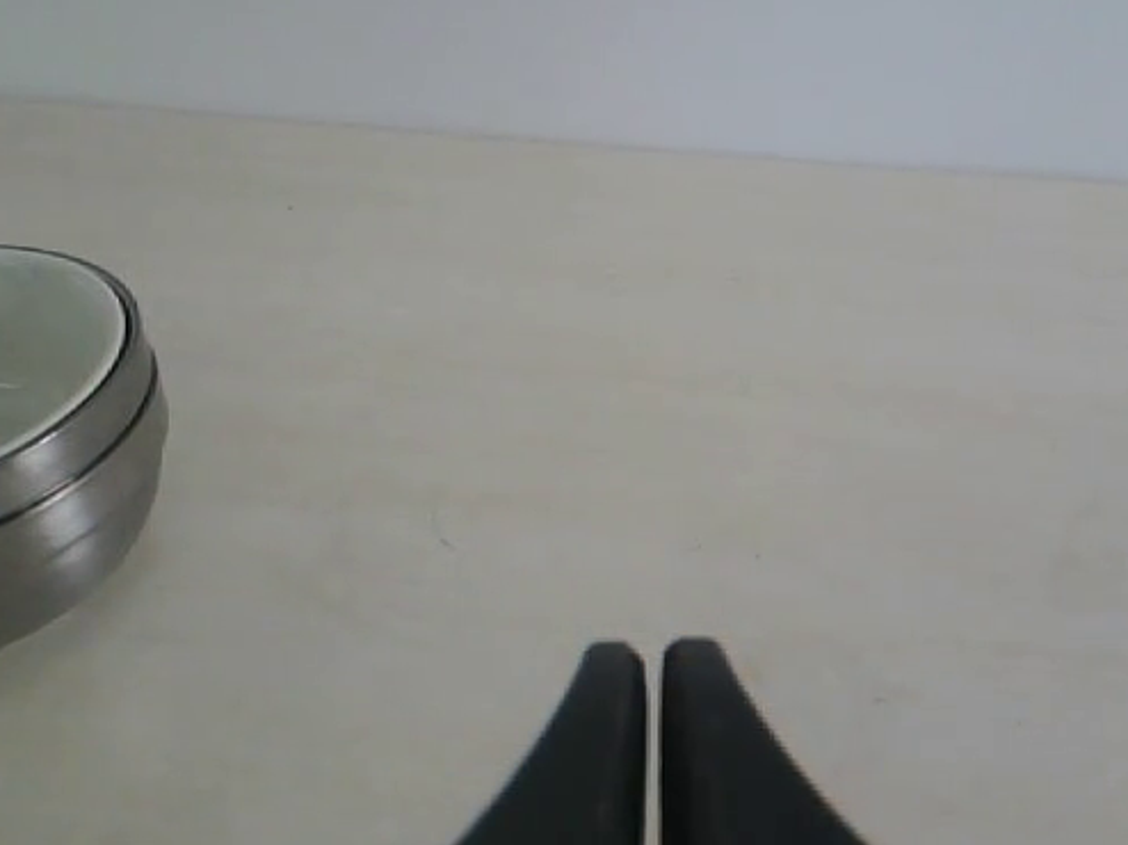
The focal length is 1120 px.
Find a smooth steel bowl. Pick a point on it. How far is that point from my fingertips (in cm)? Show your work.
Where the fingertips would meet: pixel (656, 718), depth ≈ 12.0 cm
Smooth steel bowl: pixel (49, 387), depth ≈ 35.3 cm
Ahead = object depth - fingertip depth = 35.3 - 12.0 = 23.3 cm
Right of the fingertips ≈ -19.0 cm
Down from the fingertips ≈ -4.2 cm
Distance = √(ahead² + right² + down²) = √(23.3² + (-19.0)² + (-4.2)²) = 30.4 cm
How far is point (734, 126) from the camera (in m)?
0.659
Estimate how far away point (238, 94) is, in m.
0.686
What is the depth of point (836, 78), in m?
0.632
